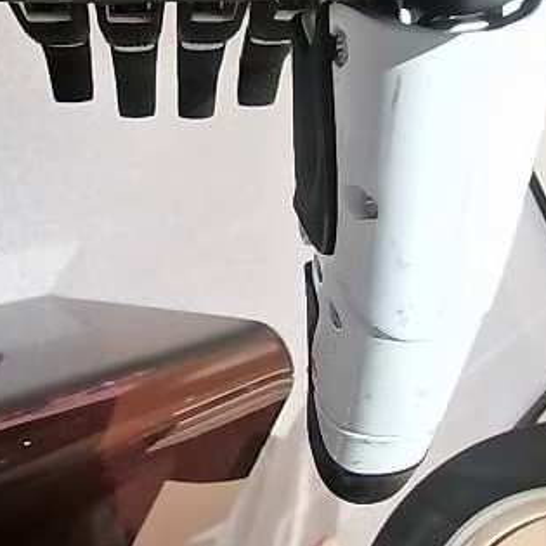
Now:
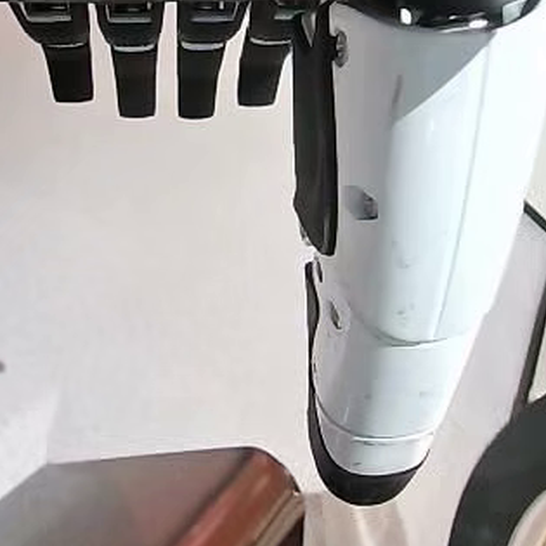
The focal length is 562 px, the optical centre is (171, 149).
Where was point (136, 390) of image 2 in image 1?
[147, 273]
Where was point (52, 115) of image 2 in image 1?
hidden
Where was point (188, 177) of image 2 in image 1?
[265, 111]
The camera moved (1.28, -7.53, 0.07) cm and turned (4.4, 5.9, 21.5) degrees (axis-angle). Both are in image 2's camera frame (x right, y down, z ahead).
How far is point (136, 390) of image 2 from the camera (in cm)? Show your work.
Same point in image 1: (147, 273)
Lens distortion: small
Without the rotation = (147, 273) rotated by (-4.4, -5.9, -21.5) degrees = (146, 330)
Disparity in y = 330 − 390 = -60 px
Pixels from centre = 330 − 149 = 181 px
Depth = (focal length × move down − pixels from centre × move ahead) ÷ disparity = (562 × (-7.53) − 181 × 0.07) ÷ (-60) = (-4231.86 − 12.67) ÷ (-60) = -4244.53 ÷ (-60) = 70.7 cm
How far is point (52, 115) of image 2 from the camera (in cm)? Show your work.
Same point in image 1: hidden, so can't triangulate
Depth by eye ≈ 86.8 cm
